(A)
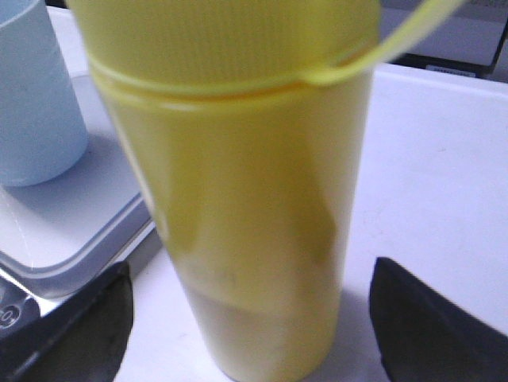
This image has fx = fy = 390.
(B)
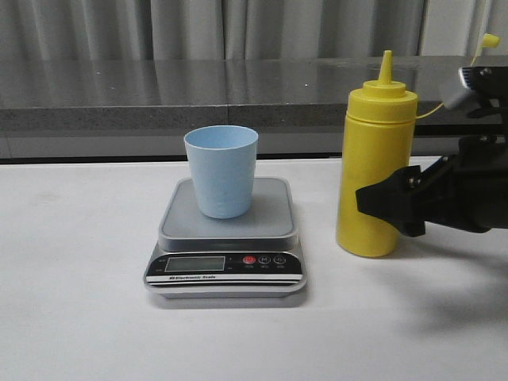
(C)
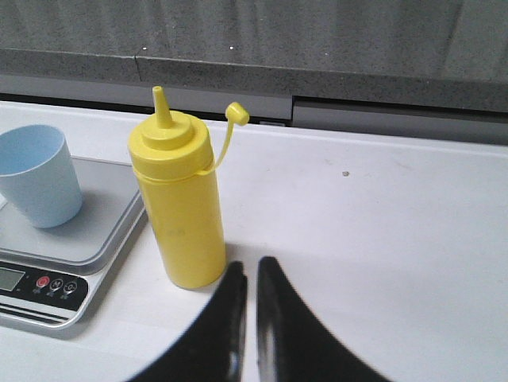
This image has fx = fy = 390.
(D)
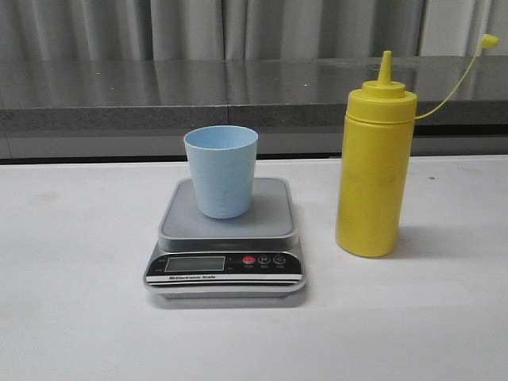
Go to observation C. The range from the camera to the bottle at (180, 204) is 30.3 cm.
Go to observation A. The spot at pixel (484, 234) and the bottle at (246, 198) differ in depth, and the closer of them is the bottle at (246, 198).
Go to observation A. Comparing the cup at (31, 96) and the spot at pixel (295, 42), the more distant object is the cup at (31, 96).
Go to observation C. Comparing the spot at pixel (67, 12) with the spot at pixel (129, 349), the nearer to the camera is the spot at pixel (129, 349).
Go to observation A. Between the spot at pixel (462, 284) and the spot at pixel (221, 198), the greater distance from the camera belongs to the spot at pixel (462, 284).
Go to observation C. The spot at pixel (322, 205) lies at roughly 45.9 cm from the camera.
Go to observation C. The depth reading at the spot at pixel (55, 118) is 61.1 cm.
